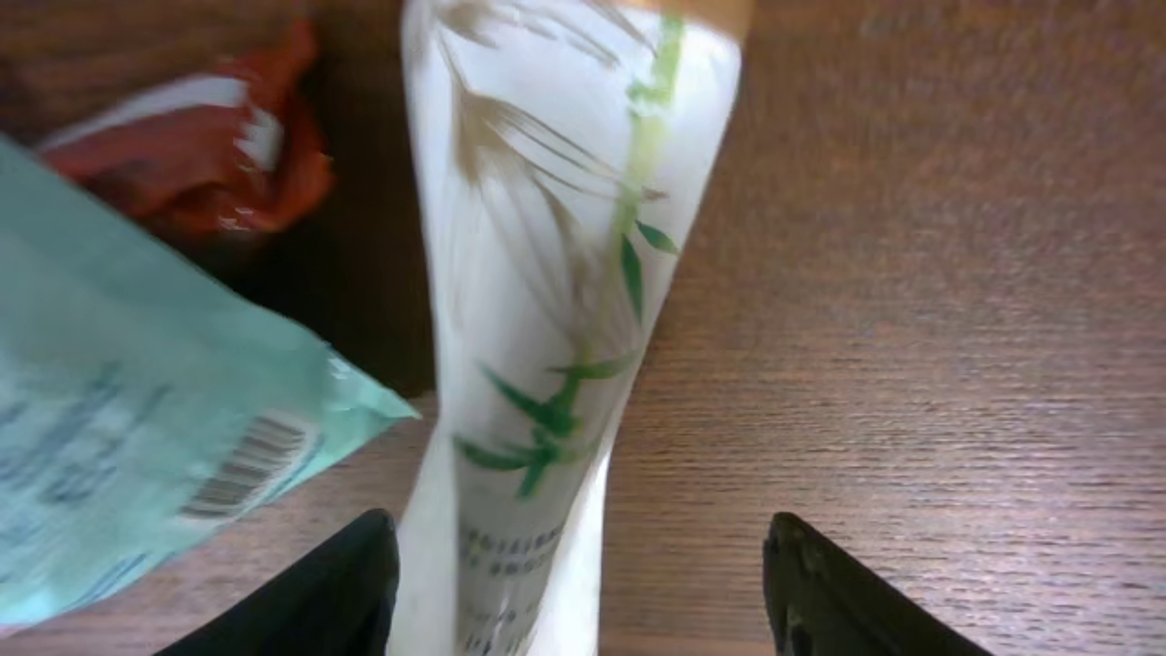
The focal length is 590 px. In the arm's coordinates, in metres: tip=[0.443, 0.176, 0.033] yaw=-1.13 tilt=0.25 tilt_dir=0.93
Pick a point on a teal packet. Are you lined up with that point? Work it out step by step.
Teal packet: pixel (184, 403)
Going straight down, the gripper lands at: (576, 542)
Gap right in the picture ≈ -0.065 m
Gap up in the picture ≈ 0.021 m
Picture right, in the arm's axes = (cos(yaw), sin(yaw)) = (cos(-1.13), sin(-1.13)) = (0.427, -0.904)
Picture up, in the arm's axes = (-sin(yaw), cos(yaw)) = (0.904, 0.427)
Move = gap right * picture right + gap up * picture up = -0.065 * (0.427, -0.904) + 0.021 * (0.904, 0.427) = (-0.009, 0.068) m
New position = tip + move = (0.443, 0.176) + (-0.009, 0.068) = (0.434, 0.244) m
Length of the move = sqrt((-0.009)^2 + 0.068^2) = 0.069 m
Lined up (within 0.02 m)? 0.069 >= 0.02, so no
